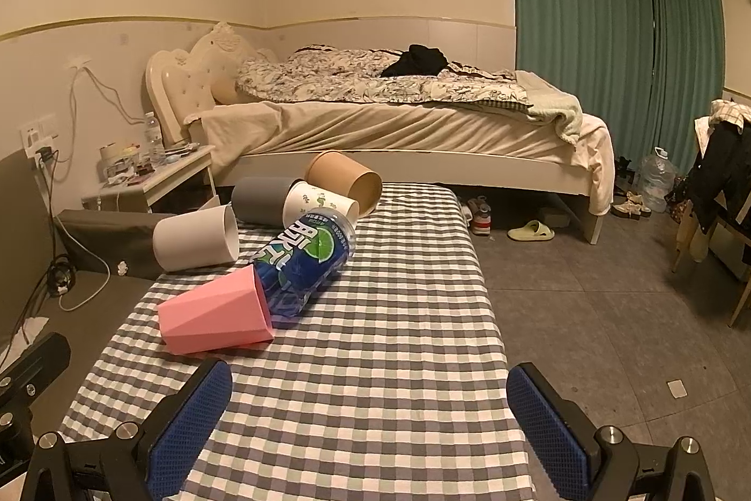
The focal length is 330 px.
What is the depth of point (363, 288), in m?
0.342
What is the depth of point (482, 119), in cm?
116.0
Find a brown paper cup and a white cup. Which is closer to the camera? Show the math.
Brown paper cup: at (331, 170), depth ≈ 44.9 cm
White cup: at (306, 197), depth ≈ 39.9 cm
Comparison: 39.9 < 44.9
Closer to the camera: white cup
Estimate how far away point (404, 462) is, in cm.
18.8
